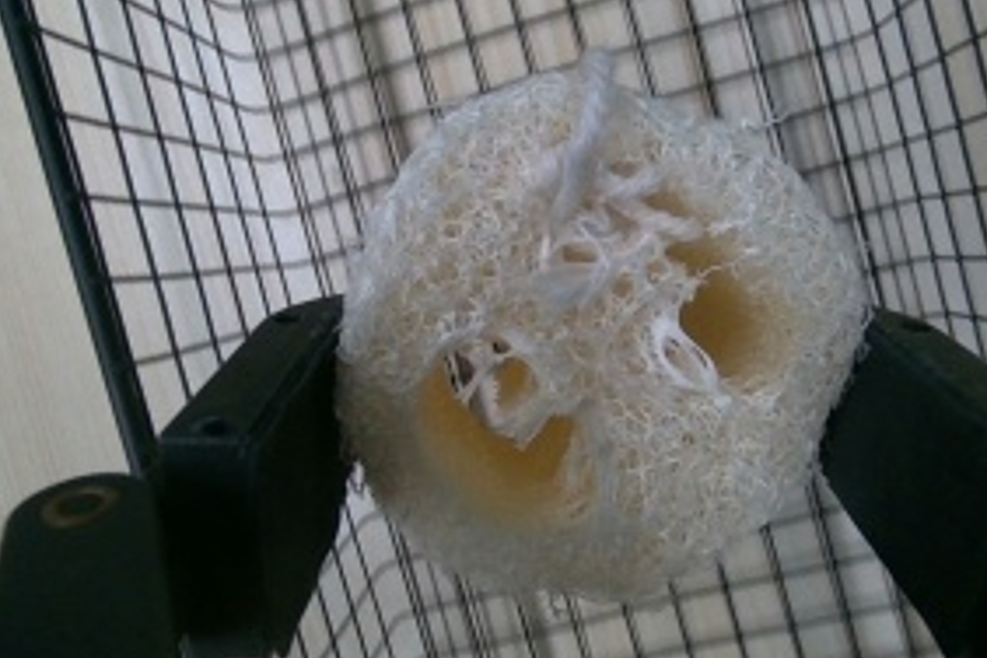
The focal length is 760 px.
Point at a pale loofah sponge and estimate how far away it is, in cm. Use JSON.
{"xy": [603, 299], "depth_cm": 7.3}
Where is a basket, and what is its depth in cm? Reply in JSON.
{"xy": [260, 19], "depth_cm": 18.9}
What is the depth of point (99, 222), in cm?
19.7
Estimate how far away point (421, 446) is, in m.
0.076
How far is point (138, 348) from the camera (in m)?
0.198
